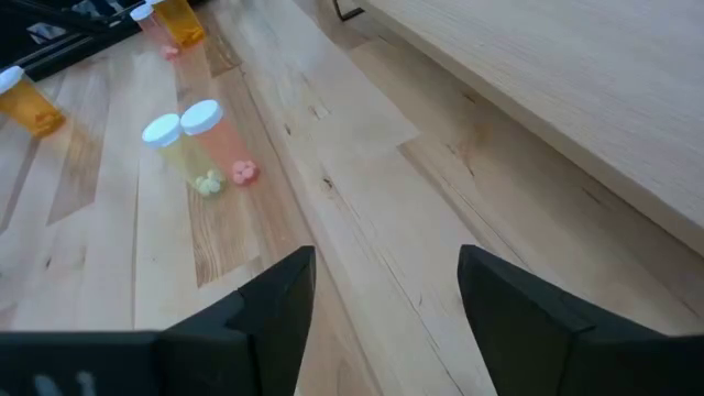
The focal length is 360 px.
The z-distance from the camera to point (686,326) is 0.140 m.
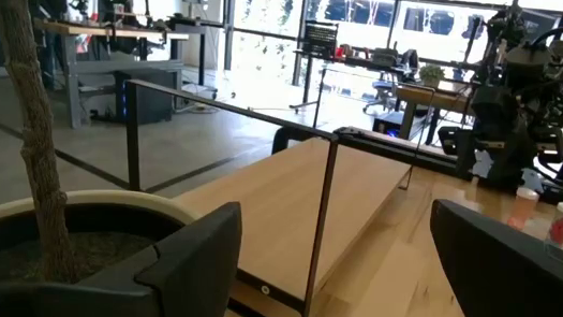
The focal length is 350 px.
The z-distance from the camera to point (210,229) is 0.085 m.
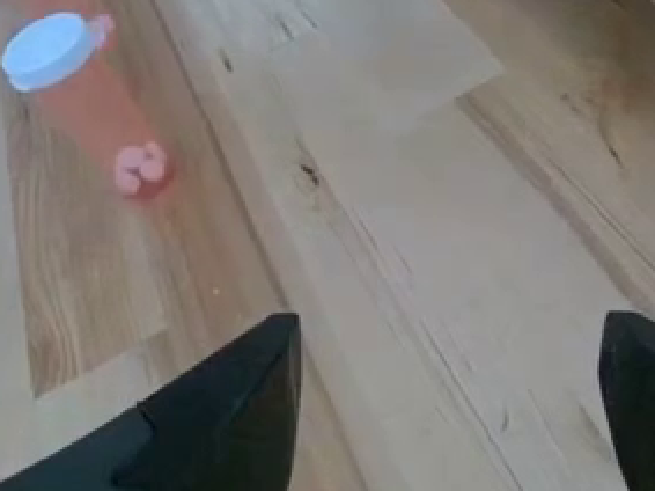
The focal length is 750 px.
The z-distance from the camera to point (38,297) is 0.254 m.
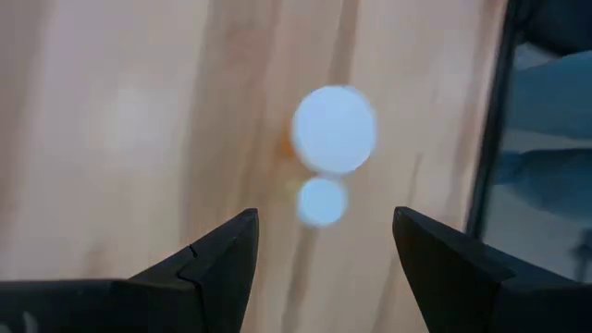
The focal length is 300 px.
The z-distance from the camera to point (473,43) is 0.244 m.
